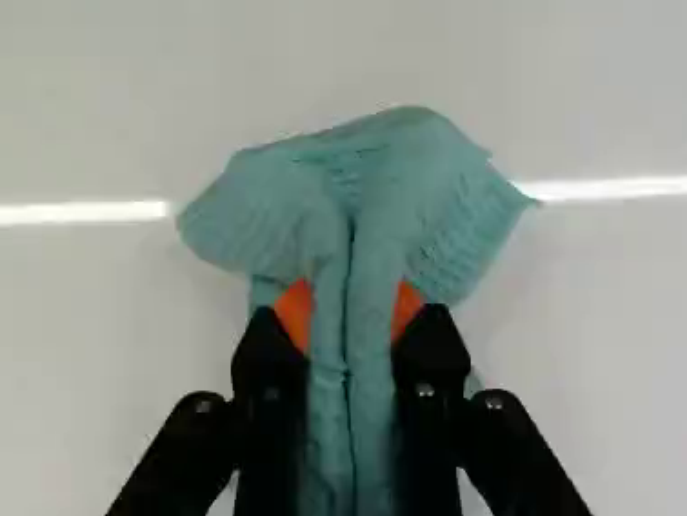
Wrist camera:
the spot at pixel (368,57) depth ... 283 millimetres.
the spot at pixel (46,297) depth ... 238 millimetres.
the spot at pixel (627,15) depth ... 288 millimetres.
